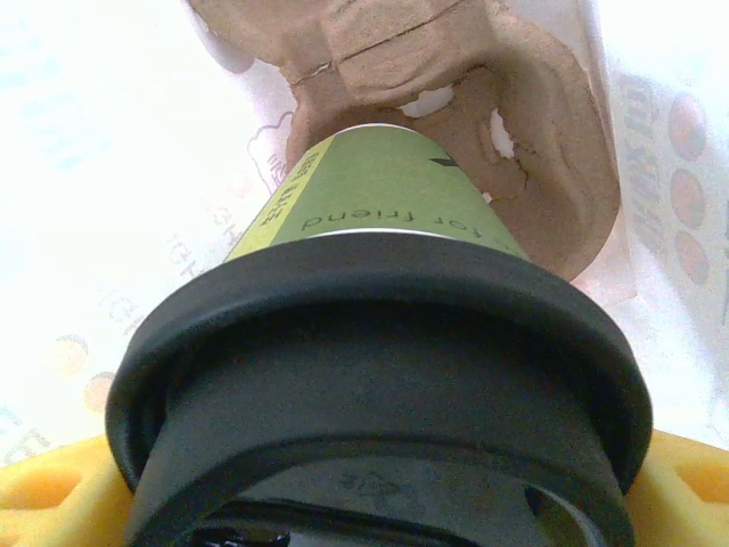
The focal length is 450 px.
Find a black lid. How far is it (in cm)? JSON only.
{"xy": [376, 376], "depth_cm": 5.6}
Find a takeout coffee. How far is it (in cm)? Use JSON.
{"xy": [387, 217], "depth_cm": 7.7}
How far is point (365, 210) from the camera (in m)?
0.080
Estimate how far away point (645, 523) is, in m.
0.067
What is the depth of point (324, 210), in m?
0.083
